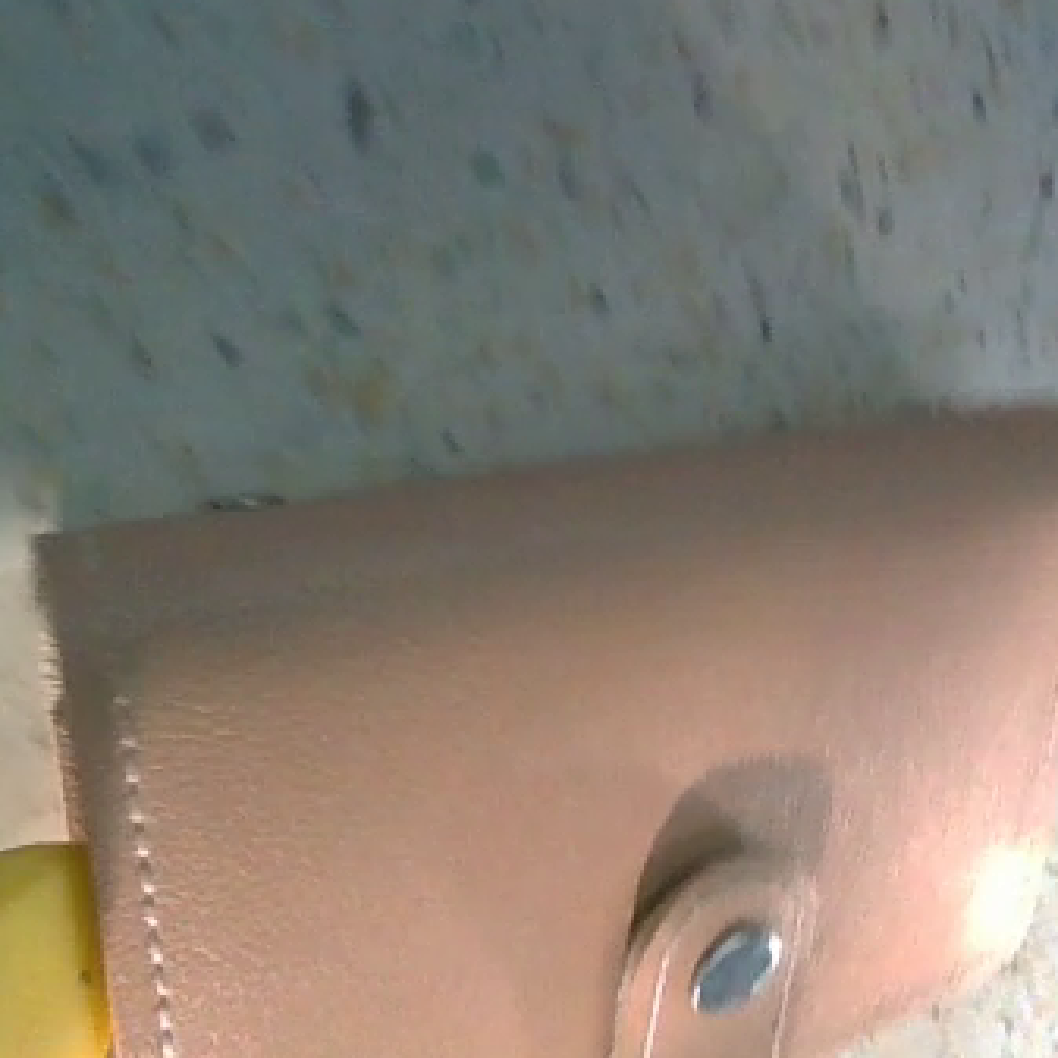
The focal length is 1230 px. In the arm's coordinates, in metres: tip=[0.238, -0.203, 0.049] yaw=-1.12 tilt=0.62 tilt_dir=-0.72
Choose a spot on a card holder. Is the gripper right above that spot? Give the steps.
Card holder: pixel (572, 814)
Where the gripper would land: (583, 824)
Error right in the picture: about 0.000 m
Error up in the picture: about 0.001 m
Picture right, in the arm's axes = (cos(yaw), sin(yaw)) = (cos(-1.12), sin(-1.12)) = (0.436, -0.900)
Picture up, in the arm's axes = (-sin(yaw), cos(yaw)) = (0.900, 0.436)
Move = error right * picture right + error up * picture up = 0.000 * (0.436, -0.900) + 0.001 * (0.900, 0.436) = (0.001, 0.000) m
Target = tip + move = (0.238, -0.203) + (0.001, 0.000) = (0.239, -0.203) m
Length of the move = sqrt(0.001^2 + 0.000^2) = 0.001 m
Lined up (within 0.02 m)? 0.001 < 0.02, so yes
